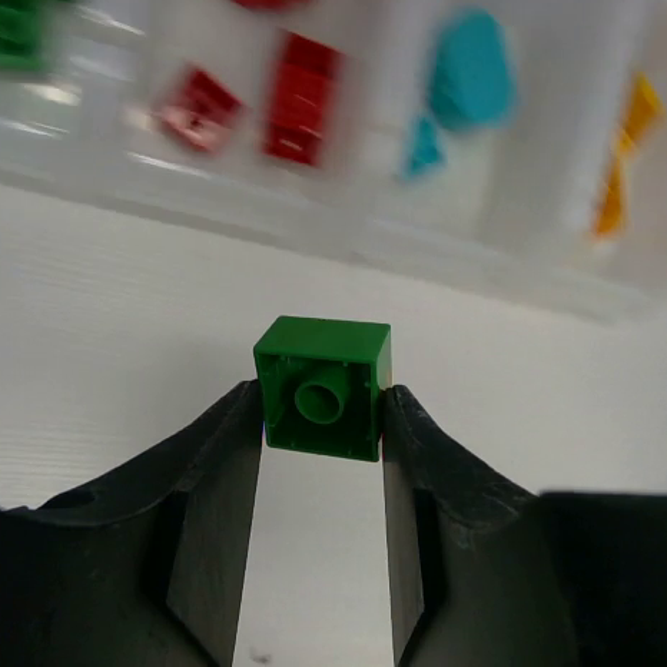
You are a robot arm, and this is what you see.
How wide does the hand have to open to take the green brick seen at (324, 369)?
0.030m.
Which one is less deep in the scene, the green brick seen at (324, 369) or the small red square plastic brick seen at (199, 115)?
The green brick.
